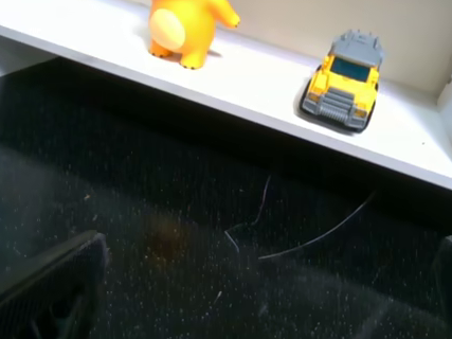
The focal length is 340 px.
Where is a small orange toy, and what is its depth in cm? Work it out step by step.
Location: (191, 4)
Opposite edges: (150, 14), (236, 14)
Size in pixels = 236 - 150 = 86 px
Real size: about 8.1 cm
Distance = focal length * real size / size in pixels = 340 * 8.1 / 86 = 32.0 cm
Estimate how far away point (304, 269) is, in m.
0.291
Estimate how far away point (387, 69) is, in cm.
43.0
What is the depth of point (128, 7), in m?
0.471
